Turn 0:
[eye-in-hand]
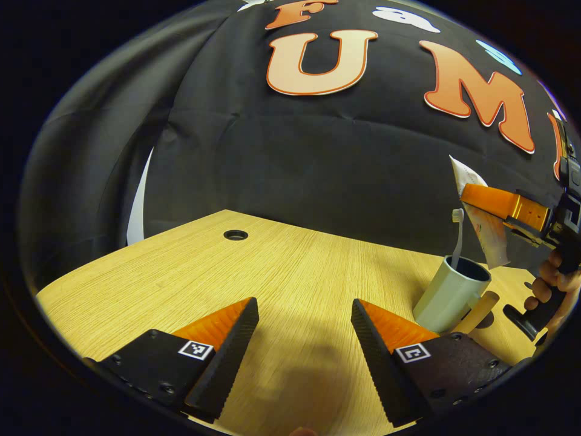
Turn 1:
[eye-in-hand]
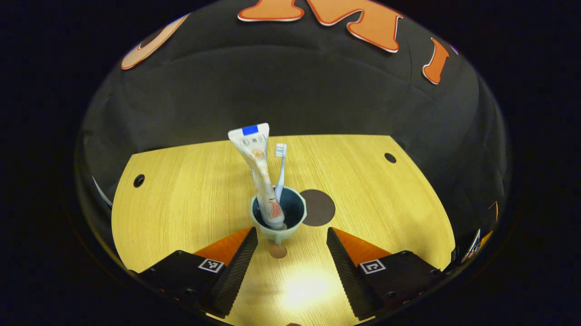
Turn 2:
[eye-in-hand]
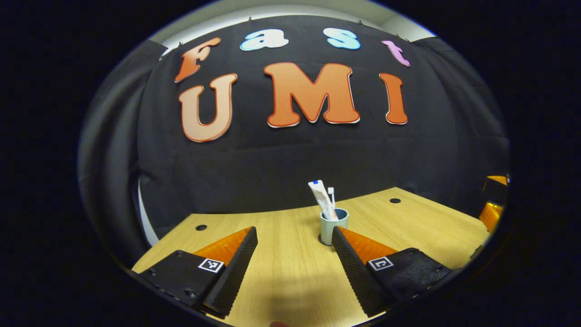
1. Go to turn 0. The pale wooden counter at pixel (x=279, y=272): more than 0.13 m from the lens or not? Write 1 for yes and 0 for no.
1
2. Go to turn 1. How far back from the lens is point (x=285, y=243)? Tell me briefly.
Point (x=285, y=243) appears at a camera distance of 0.225 m.
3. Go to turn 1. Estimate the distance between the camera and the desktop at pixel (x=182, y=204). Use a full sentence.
From the lens, the desktop at pixel (x=182, y=204) is about 0.244 m away.
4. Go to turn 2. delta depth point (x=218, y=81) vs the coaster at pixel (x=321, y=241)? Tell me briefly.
Depth-wise, point (x=218, y=81) exceeds the coaster at pixel (x=321, y=241) by 0.079 m.
